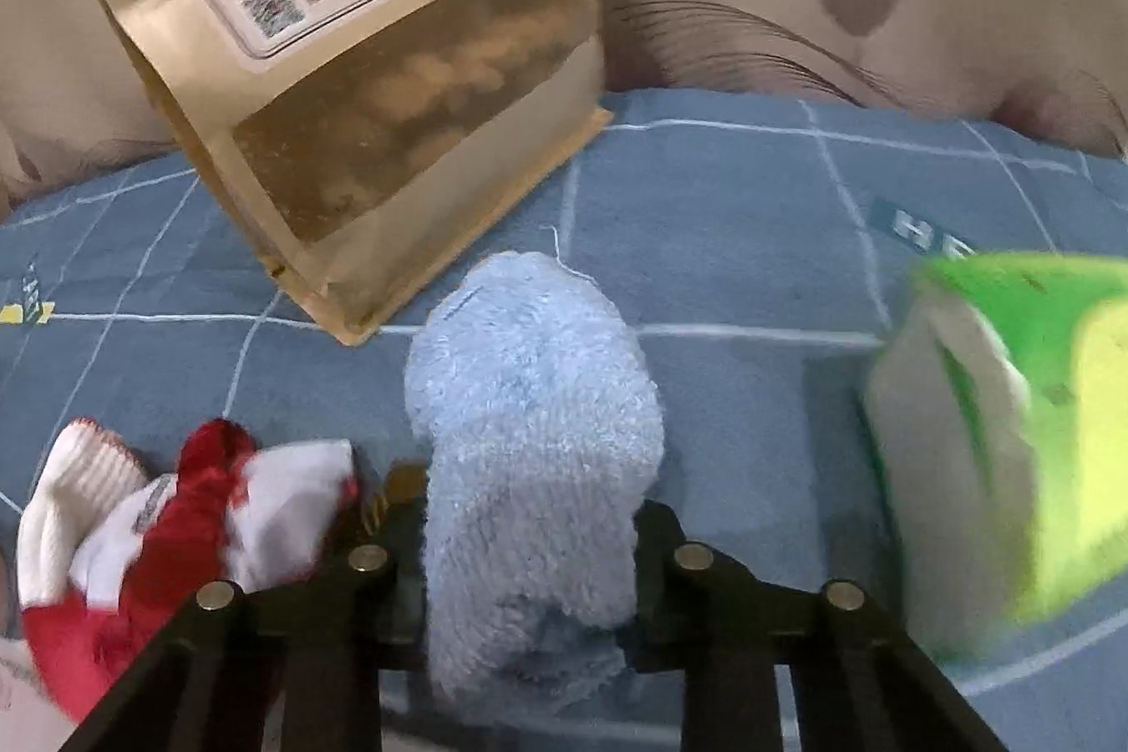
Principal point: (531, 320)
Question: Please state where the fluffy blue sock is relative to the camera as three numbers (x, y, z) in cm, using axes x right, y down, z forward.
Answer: (0.1, 1.8, 9.1)

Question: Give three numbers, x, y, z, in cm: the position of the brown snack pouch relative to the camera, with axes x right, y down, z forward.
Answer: (-5.7, -9.2, 12.1)

